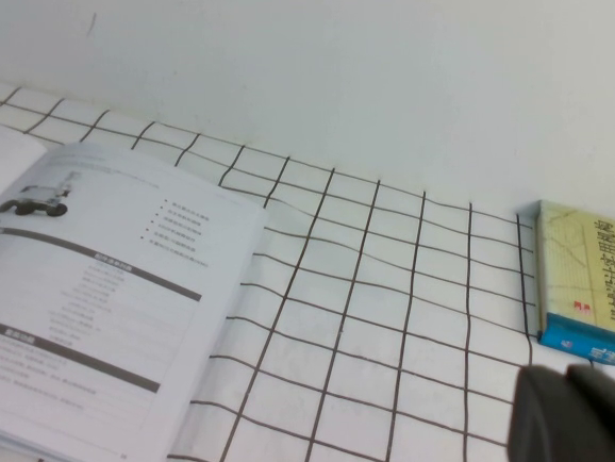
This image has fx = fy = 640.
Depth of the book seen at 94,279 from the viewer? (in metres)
0.446m
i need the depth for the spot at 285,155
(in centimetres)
65.4cm
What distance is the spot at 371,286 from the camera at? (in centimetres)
52.0cm
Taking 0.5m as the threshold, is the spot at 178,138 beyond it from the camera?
yes
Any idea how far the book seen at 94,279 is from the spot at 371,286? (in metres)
0.213m
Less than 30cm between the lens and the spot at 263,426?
no
